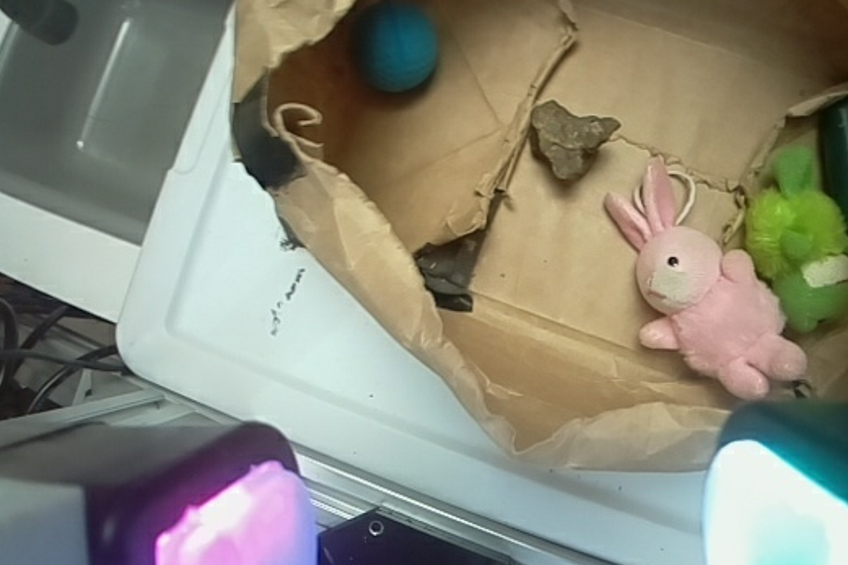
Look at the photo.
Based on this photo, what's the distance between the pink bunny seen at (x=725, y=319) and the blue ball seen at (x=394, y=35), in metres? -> 0.180 m.
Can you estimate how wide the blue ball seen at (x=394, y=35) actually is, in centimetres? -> 3.7 cm.
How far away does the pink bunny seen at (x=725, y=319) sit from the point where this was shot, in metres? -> 0.206 m.
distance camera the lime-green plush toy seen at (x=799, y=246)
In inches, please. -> 8.4 in.
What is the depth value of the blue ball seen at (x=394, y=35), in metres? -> 0.229 m.
